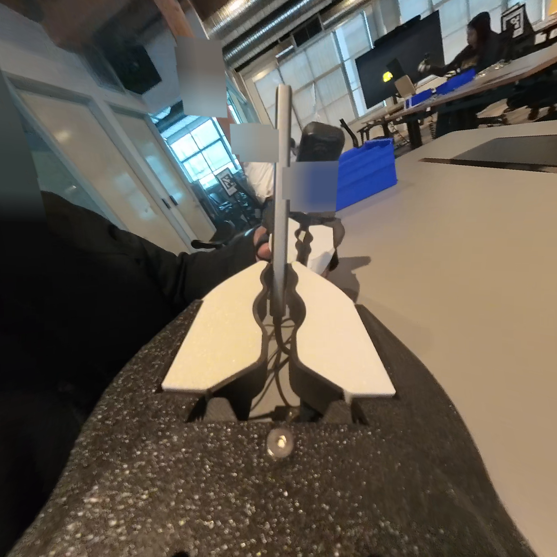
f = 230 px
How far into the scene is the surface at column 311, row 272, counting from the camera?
0.4 ft
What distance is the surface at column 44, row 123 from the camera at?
6.8 ft
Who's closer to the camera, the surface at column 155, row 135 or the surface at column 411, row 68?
the surface at column 155, row 135
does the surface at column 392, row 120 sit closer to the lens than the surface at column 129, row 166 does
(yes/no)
no
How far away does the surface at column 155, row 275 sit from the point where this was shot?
1.4 ft
